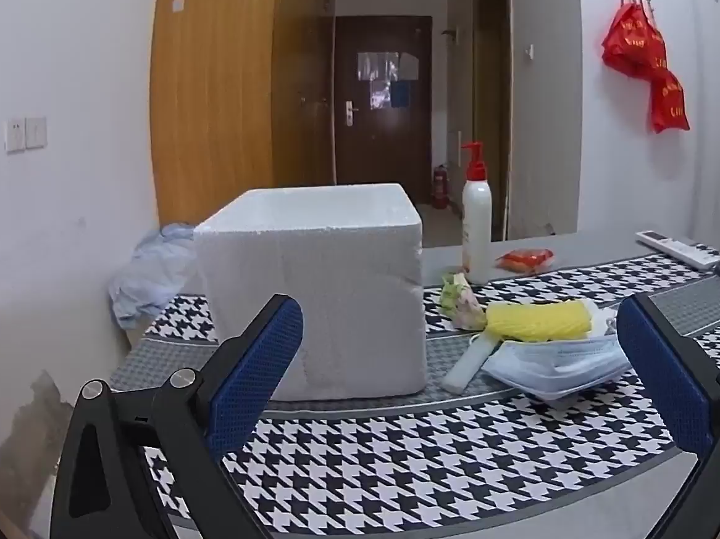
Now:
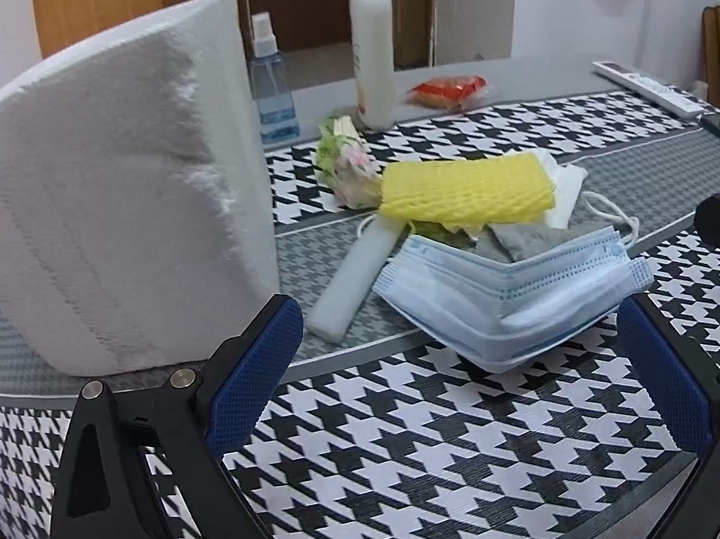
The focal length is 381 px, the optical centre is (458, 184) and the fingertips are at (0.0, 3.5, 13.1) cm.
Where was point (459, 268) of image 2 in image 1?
[533, 351]
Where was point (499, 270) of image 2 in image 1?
[554, 345]
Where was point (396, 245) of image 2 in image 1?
[494, 349]
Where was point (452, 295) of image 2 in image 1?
[528, 364]
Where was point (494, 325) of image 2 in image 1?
[551, 371]
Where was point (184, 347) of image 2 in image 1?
[363, 387]
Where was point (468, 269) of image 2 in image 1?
[538, 350]
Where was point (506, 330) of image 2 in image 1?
[557, 373]
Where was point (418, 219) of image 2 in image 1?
[508, 335]
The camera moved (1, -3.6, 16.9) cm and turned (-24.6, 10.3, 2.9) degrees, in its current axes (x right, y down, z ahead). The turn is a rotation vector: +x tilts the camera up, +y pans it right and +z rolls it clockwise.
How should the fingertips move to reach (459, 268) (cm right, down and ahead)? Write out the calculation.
Match in image 1: (533, 351)
Lens distortion: too large to triangulate
Depth ≈ 16.1 cm
Right of the camera = (x − centre x) × depth ÷ focal length = (459 − 458) × 16.1 ÷ 381 = 0.0 cm
Down from the camera = (y − centre y) × depth ÷ focal length = (268 − 184) × 16.1 ÷ 381 = 3.5 cm
From the fingertips = (right, down, depth) − fingertips = (0.0, 3.5, 16.1) − (0.0, 3.5, 13.1) = (0.0, 0.0, 3.0) cm
Between the fingers? no
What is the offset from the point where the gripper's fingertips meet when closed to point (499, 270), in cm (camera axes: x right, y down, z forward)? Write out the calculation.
Match in image 1: (554, 345)
Lens distortion: too large to triangulate
Depth ≈ 14.1 cm
Right of the camera = (x − centre x) × depth ÷ focal length = (499 − 458) × 14.1 ÷ 381 = 1.5 cm
Down from the camera = (y − centre y) × depth ÷ focal length = (270 − 184) × 14.1 ÷ 381 = 3.2 cm
From the fingertips = (right, down, depth) − fingertips = (1.5, 3.2, 14.1) − (0.0, 3.5, 13.1) = (1.5, -0.3, 1.0) cm
Between the fingers? maybe
